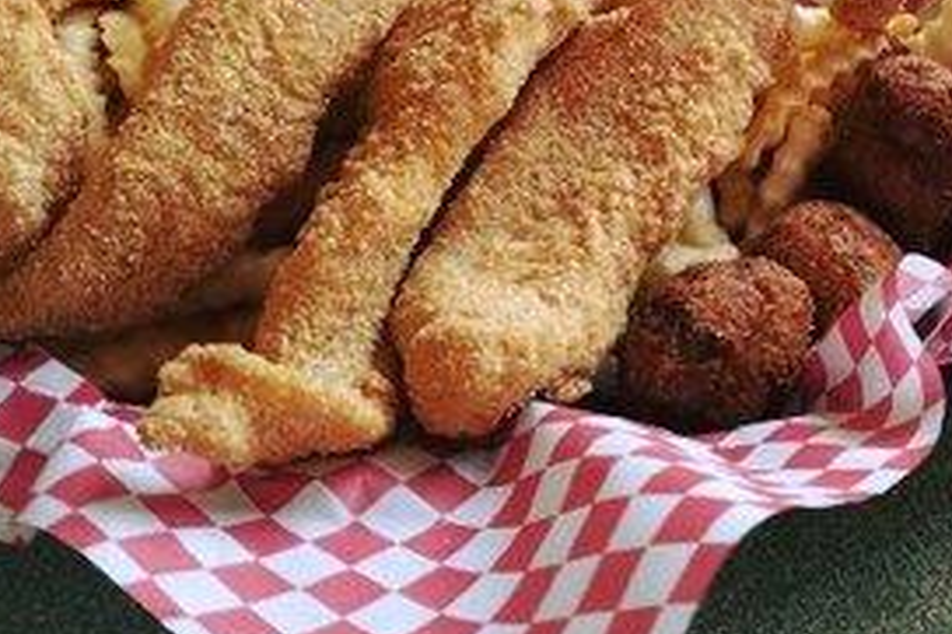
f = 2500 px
The hush puppy located at (911, 148) and the breaded fish fillet located at (222, 103) sit about 12.9 centimeters from each other.
Relative to the camera, the breaded fish fillet located at (222, 103) sits at a depth of 45.7 centimeters.
